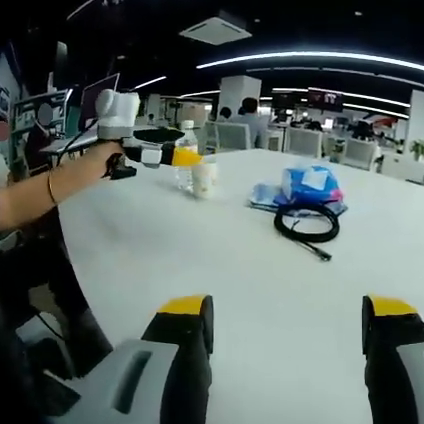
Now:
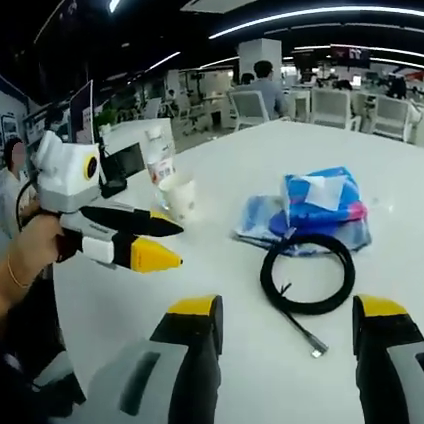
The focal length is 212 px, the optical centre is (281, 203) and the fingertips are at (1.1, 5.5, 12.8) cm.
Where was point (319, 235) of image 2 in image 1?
[312, 203]
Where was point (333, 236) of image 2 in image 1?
[322, 205]
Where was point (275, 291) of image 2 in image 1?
[285, 228]
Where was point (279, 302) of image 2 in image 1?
[288, 234]
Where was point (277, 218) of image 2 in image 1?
[279, 196]
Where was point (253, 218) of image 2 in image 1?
[262, 195]
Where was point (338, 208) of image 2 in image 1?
[323, 189]
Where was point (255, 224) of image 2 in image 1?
[264, 198]
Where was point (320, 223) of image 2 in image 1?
[311, 198]
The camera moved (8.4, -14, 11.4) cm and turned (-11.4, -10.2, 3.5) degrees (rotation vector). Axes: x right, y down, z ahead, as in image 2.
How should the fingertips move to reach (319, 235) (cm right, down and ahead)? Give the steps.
Match in image 1: (312, 203)
Lens distortion: small
Corrected for the turn = (312, 203) rotated by (11.4, 10.2, -3.5) degrees = (352, 156)
Parallax in y = 156 - 235 = -79 px
Pixels from centre = 156 - 203 = -47 px
Depth = (focal length * move down - pixels from centre * move ahead) / parallax = (212 * (-14) - (-47) * 11.4) / (-79) = (-2968 - (-535.8)) / (-79) = -2432.2 / (-79) = 30.8 cm
Right of the camera = (x - centre x) * depth / focal length = (319 - 281) * 30.8 / 212 = 5.5 cm
Down from the camera = (y - centre y) * depth / focal length = (235 - 203) * 30.8 / 212 = 4.6 cm
Offset = (right, down, depth) - fingertips = (5.5, 4.6, 30.8) - (1.1, 5.5, 12.8) = (4.4, -0.9, 18.0) cm
Would closing now pinch that exact spot? no
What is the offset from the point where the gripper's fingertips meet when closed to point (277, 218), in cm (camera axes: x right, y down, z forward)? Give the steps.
Match in image 1: (279, 196)
Lens distortion: small
Corrected for the turn = (279, 196) rotated by (11.4, 10.2, -3.5) degrees = (316, 151)
Parallax in y = 151 - 218 = -67 px
Pixels from centre = 151 - 203 = -52 px
Depth = (focal length * move down - pixels from centre * move ahead) / parallax = (212 * (-14) - (-52) * 11.4) / (-67) = (-2968 - (-592.8)) / (-67) = -2375.2 / (-67) = 35.5 cm
Right of the camera = (x - centre x) * depth / focal length = (277 - 281) * 35.5 / 212 = -0.7 cm
Down from the camera = (y - centre y) * depth / focal length = (218 - 203) * 35.5 / 212 = 2.5 cm
Offset = (right, down, depth) - fingertips = (-0.7, 2.5, 35.5) - (1.1, 5.5, 12.8) = (-1.8, -3.0, 22.7) cm
Would closing now pinch that exact spot? no
